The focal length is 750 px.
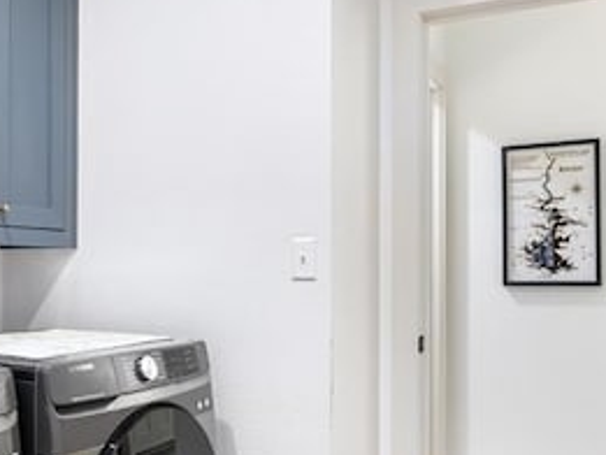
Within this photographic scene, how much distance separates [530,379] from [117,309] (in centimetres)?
200

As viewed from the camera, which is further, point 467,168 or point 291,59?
point 467,168

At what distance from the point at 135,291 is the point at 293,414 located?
0.62 m

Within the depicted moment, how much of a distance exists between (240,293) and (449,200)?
1759 mm

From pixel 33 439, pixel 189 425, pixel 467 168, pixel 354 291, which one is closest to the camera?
pixel 33 439

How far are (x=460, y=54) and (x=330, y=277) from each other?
192cm

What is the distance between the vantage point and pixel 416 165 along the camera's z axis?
2530mm

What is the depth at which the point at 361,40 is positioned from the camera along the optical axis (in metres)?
2.40

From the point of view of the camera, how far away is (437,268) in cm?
355

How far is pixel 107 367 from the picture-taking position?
167 cm

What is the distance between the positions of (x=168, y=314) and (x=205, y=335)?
14cm

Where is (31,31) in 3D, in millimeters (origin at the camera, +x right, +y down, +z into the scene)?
(-825, -595, 2231)

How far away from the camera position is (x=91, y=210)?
94.3 inches

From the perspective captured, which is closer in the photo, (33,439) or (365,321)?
(33,439)

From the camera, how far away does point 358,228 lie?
92.3 inches

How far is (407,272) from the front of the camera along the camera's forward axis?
8.31 feet

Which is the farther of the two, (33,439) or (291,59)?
(291,59)

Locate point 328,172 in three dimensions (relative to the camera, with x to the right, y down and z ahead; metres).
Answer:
(0.06, -0.15, 2.11)

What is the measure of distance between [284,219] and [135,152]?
55 centimetres

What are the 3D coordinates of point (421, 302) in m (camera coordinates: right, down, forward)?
(0.38, 0.25, 2.58)

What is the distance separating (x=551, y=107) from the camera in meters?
3.54

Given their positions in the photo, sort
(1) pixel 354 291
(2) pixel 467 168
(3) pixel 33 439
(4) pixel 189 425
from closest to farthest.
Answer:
(3) pixel 33 439
(4) pixel 189 425
(1) pixel 354 291
(2) pixel 467 168

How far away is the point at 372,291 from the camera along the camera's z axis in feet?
8.06
